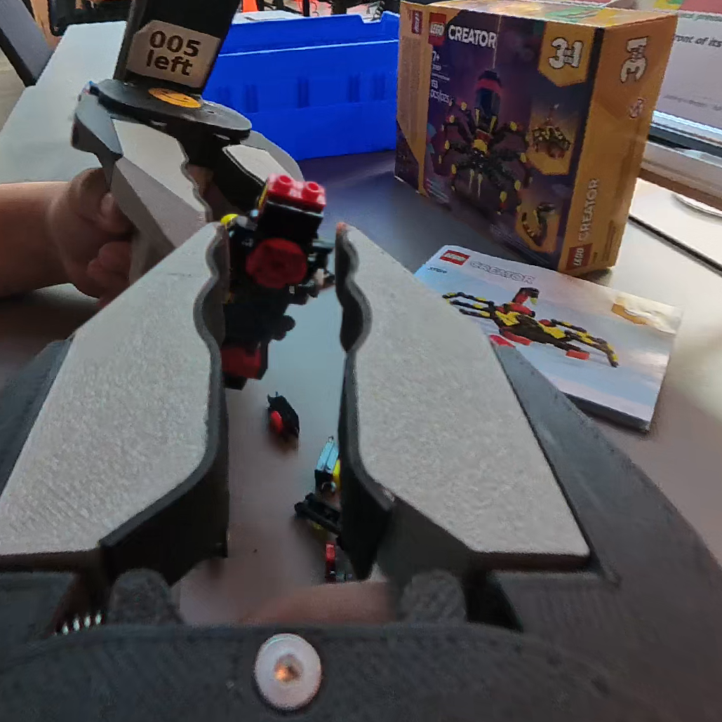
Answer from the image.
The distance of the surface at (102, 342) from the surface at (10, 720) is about 55 mm.
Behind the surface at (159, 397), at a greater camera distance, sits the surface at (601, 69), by 193 mm.
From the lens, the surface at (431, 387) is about 89 mm away.
